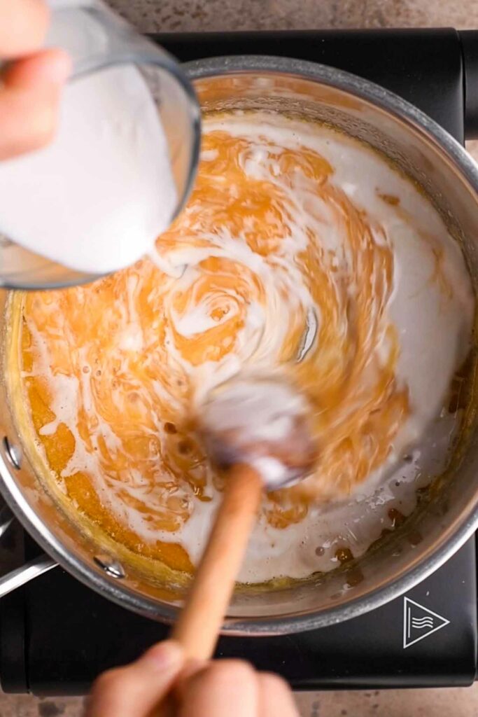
Operator: How much distance separates the camera from the wooden spoon handle seen at x=218, y=564?
Robot: about 0.483 m
Operator: Can you tell how far the spoon head is from the camera?
Robot: about 0.572 m
Operator: What's the camera's distance to the triangle logo on cooktop?
Robot: about 0.581 m
Operator: What is the depth value of the surface at x=272, y=366?
Robot: about 0.620 m
Operator: What's the distance between the wooden spoon handle seen at x=218, y=564 and the spoon head seen at x=259, y=428?
Robot: about 0.104 m
Operator: depth of the surface at x=355, y=260
Robot: about 0.604 m
Operator: At what distance from the camera does the surface at x=257, y=45 appear?
Robot: about 0.571 m
Operator: depth of the surface at x=436, y=279
Robot: about 0.594 m
